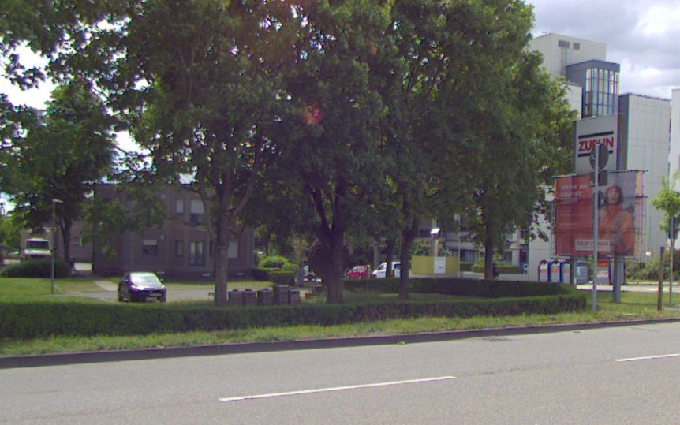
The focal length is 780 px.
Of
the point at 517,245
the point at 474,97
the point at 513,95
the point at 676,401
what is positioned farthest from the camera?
the point at 517,245

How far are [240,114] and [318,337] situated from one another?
21.1 ft

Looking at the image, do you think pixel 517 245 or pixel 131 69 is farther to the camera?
pixel 517 245

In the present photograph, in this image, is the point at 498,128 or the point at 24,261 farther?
the point at 24,261

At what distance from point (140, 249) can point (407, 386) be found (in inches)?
1873

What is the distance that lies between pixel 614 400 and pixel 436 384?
1.85 metres

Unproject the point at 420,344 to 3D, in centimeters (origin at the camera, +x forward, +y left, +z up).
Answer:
(1184, -124, -194)

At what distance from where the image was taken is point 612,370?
9.41 m

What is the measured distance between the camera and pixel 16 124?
1632cm

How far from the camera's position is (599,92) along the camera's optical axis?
7903cm

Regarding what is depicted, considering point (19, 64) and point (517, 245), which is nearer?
point (19, 64)

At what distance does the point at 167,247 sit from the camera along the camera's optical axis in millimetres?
54208

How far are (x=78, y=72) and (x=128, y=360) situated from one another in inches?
389

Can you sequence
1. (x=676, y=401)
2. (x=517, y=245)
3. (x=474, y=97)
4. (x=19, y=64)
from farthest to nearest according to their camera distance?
(x=517, y=245), (x=474, y=97), (x=19, y=64), (x=676, y=401)

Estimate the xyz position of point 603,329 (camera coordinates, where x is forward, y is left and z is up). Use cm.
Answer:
(1431, -486, -208)

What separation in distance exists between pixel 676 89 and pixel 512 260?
20.6 metres

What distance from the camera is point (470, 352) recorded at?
36.1 feet

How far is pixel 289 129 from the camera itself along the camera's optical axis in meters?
17.1

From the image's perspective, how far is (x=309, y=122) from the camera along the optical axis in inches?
682

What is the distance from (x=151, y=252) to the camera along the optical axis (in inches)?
2120

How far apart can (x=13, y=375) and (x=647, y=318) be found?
12775 mm

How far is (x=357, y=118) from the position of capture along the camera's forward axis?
62.6ft

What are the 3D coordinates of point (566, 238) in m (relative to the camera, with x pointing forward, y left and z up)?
(30.84, -8.94, -1.00)
